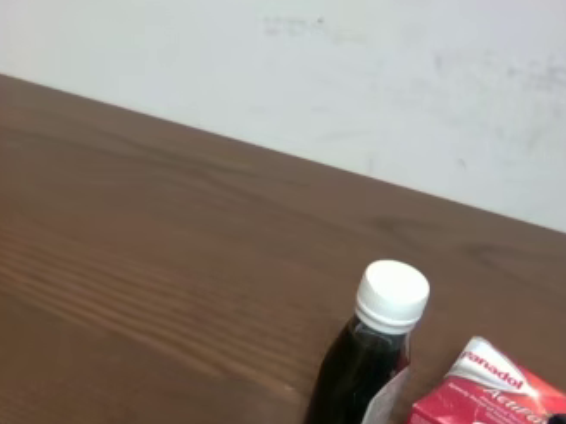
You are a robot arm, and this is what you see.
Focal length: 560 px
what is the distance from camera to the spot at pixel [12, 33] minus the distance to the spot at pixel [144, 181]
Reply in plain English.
Something like 6 in.
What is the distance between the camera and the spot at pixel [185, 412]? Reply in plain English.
It's 12 in away.
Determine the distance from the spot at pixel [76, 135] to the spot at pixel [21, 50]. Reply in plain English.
They're about 7 in apart.
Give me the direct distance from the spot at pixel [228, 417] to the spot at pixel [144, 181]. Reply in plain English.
Straight line: 11 in.
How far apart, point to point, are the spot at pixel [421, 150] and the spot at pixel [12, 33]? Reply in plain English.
Close to 19 in.
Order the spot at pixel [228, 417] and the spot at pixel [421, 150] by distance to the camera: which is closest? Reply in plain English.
The spot at pixel [228, 417] sits closer.
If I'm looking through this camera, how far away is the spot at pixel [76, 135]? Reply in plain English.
23 in, roughly.
